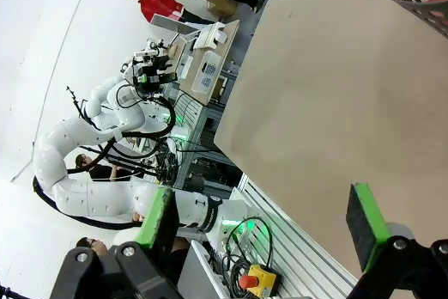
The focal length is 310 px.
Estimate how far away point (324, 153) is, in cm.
59.6
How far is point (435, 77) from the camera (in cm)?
41.8
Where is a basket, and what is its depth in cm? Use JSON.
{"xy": [202, 84], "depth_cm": 216.7}
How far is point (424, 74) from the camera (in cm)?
44.0
